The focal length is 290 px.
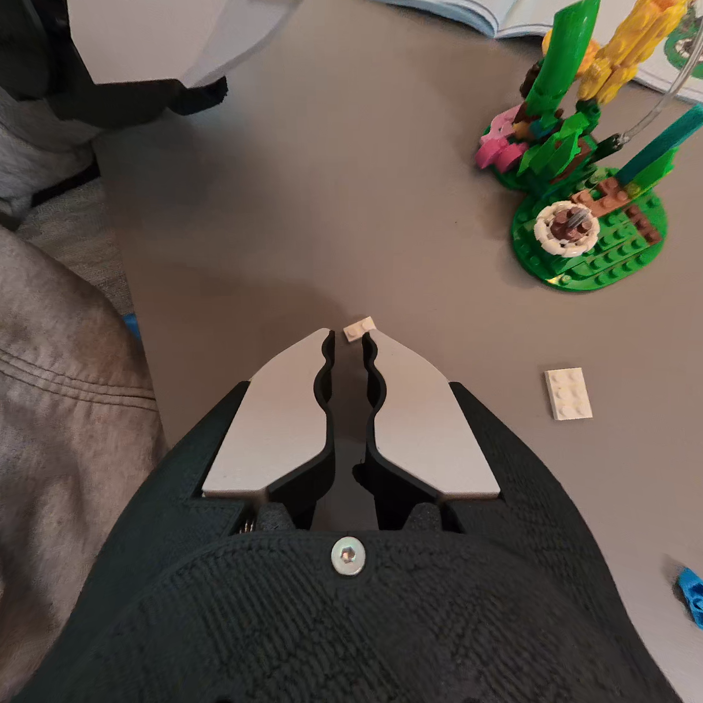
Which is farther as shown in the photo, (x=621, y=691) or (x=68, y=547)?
(x=68, y=547)

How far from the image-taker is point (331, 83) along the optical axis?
0.611 feet

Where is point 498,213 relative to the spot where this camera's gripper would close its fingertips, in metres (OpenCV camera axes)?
(0.083, -0.069, 0.020)

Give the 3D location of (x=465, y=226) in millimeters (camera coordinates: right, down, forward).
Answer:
(63, -70, 164)

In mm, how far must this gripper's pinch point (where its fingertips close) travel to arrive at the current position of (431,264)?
62

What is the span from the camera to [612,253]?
0.148 meters

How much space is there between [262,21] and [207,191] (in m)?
0.104

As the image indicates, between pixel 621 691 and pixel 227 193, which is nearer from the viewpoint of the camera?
pixel 621 691

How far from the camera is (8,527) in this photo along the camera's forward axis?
0.478 ft

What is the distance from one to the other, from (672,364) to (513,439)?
0.447 feet

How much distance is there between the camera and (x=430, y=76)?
0.183 meters

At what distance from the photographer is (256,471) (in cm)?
6.8

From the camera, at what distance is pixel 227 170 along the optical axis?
18.0 cm

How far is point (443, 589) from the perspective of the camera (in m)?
0.046

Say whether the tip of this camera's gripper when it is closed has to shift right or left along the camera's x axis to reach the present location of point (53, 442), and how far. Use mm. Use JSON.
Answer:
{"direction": "left", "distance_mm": 171}

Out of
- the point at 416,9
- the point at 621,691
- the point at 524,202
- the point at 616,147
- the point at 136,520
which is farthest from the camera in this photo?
the point at 416,9

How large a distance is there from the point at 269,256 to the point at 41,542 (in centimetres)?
19.3

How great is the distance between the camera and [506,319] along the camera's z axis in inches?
6.07

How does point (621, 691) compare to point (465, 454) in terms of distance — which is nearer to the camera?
point (621, 691)

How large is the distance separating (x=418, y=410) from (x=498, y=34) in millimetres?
244

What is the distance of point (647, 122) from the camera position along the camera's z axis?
12.1cm

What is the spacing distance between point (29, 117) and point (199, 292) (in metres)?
0.135

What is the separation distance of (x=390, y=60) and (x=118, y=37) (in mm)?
155

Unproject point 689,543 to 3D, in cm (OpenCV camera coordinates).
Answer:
(15.1, 8.6, 13.2)

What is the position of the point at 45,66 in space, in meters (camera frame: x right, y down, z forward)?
(-0.115, -0.107, 0.111)

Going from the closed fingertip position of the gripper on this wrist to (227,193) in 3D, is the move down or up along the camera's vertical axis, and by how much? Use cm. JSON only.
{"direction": "up", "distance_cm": 8.7}

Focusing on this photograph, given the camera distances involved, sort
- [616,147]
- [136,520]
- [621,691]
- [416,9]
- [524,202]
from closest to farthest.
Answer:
[621,691]
[136,520]
[616,147]
[524,202]
[416,9]
